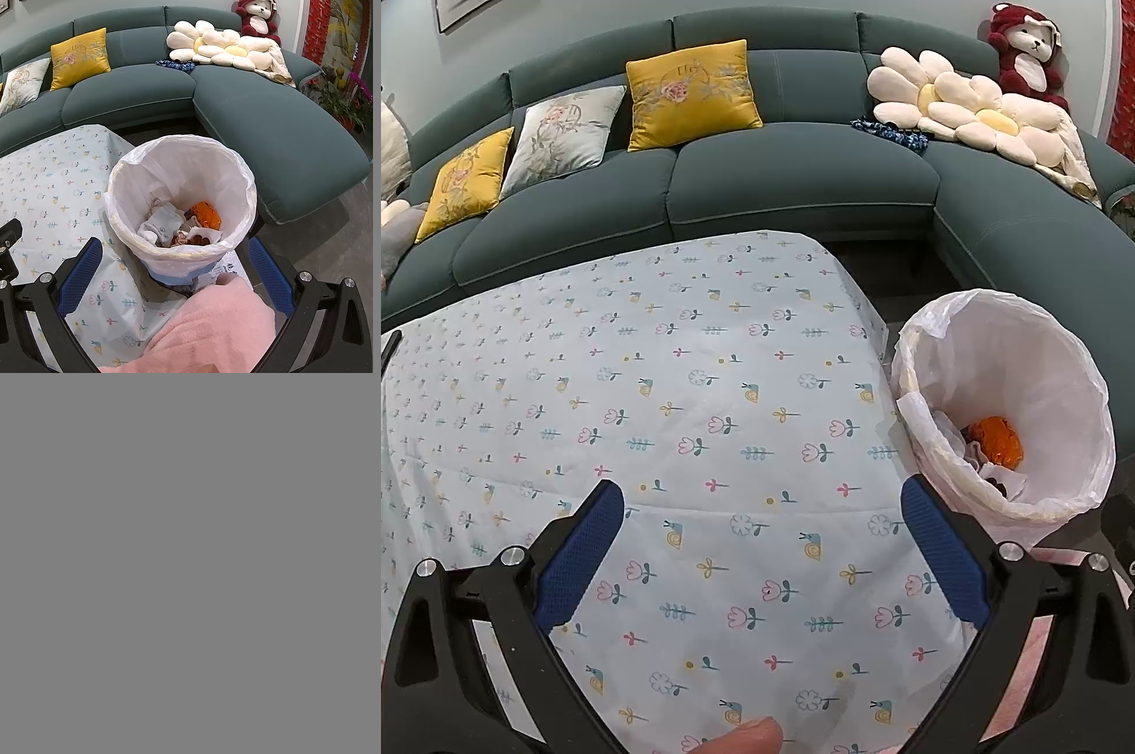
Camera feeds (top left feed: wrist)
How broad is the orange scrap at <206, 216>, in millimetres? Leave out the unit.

53

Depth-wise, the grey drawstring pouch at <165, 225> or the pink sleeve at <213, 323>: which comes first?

pink sleeve

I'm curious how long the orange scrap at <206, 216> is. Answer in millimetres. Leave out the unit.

82

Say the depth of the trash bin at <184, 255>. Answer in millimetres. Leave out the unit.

225

